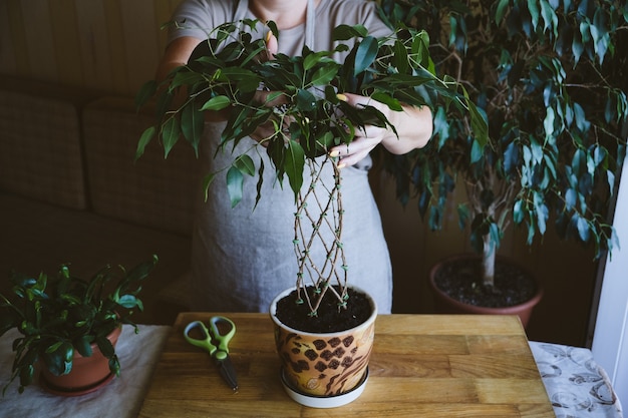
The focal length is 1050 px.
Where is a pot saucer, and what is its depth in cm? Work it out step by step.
Position in the image: (324, 399)
Opposite edges: (288, 394), (361, 393)
Size in pixels = sqrt((361 - 288)**2 + (394 - 393)**2) = 73 px
Actual size ~ 11.6 cm
Distance from the camera = focal length * actual size / size in pixels = 1050 * 11.6 / 73 = 166.8 cm
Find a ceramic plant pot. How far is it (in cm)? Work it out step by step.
Position in the image: (324, 361)
Opposite edges: (279, 355), (367, 366)
Size in pixels = sqrt((367 - 279)**2 + (366 - 355)**2) = 89 px
Actual size ~ 13.8 cm
Distance from the camera = focal length * actual size / size in pixels = 1050 * 13.8 / 89 = 162.8 cm
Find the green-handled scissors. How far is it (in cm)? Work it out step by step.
Position in the image: (216, 344)
Opposite edges: (201, 321), (237, 389)
Size in pixels = sqrt((237 - 201)**2 + (389 - 321)**2) = 77 px
Actual size ~ 13.4 cm
Distance from the camera = focal length * actual size / size in pixels = 1050 * 13.4 / 77 = 182.7 cm
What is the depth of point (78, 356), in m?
1.73
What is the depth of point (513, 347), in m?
1.79
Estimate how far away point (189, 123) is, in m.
1.50
